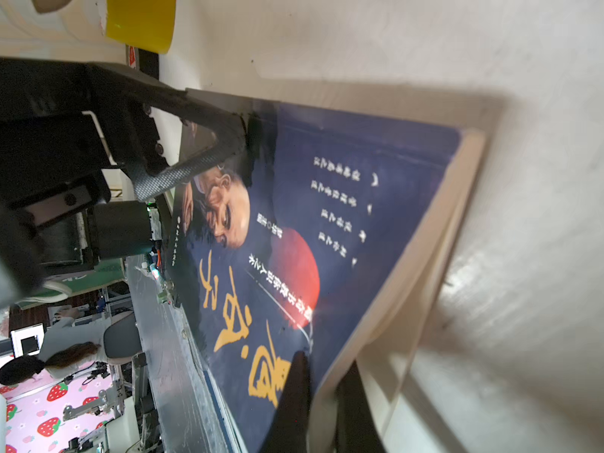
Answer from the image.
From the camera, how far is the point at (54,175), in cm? about 14 centimetres
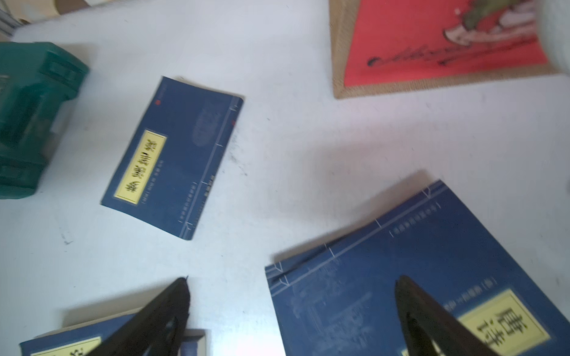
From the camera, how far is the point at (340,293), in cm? about 18 centimetres
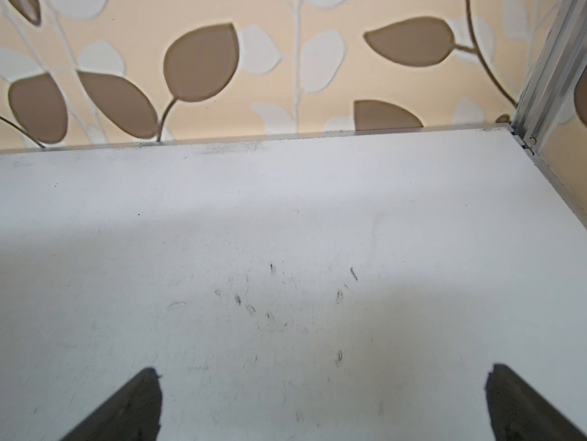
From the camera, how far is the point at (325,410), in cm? about 22 centimetres
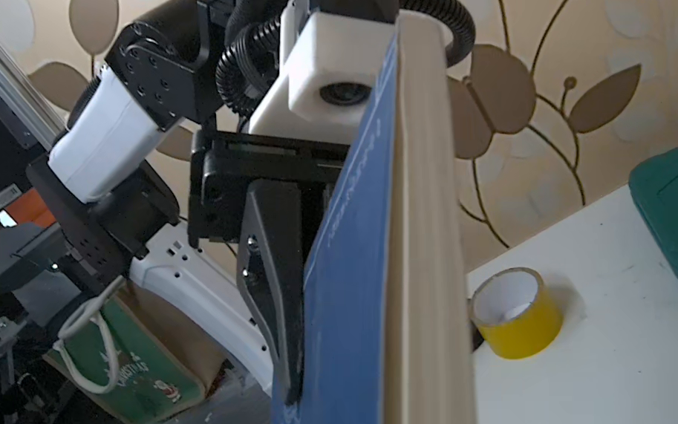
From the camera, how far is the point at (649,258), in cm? about 57 centimetres
